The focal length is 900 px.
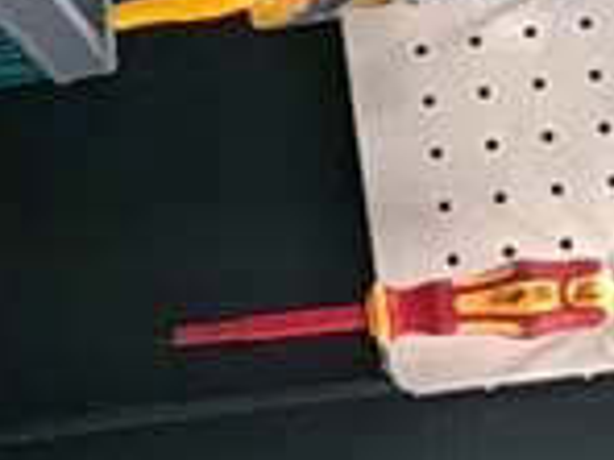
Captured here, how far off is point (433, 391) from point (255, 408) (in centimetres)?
10.2

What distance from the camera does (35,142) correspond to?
0.56m

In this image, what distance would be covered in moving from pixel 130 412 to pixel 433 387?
0.16m

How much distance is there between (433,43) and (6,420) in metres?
0.33

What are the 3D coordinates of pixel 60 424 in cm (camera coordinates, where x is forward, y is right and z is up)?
(47.3, -13.4, -10.6)

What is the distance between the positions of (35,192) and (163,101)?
0.323 ft

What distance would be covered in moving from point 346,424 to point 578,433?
12.4 centimetres

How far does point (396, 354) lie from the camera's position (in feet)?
1.53

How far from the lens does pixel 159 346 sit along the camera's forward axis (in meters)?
0.53

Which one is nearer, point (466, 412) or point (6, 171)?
point (466, 412)

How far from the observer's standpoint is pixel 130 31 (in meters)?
0.57

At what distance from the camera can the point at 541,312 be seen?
367mm

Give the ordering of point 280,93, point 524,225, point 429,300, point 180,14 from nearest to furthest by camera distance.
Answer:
point 429,300 → point 180,14 → point 524,225 → point 280,93

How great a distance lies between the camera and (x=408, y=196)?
19.10 inches

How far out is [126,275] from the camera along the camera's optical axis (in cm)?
54.0

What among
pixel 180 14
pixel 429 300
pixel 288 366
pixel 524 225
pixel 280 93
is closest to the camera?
pixel 429 300

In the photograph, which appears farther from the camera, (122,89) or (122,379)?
(122,89)

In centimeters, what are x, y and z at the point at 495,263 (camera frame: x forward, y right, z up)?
(47.5, 9.7, -1.8)

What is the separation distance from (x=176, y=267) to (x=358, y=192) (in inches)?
4.61

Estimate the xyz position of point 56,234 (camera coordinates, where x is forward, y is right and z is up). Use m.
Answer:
(0.550, -0.156, -0.003)

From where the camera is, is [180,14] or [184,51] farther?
[184,51]

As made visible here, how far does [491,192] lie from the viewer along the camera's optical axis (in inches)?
18.99

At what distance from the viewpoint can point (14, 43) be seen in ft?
1.39
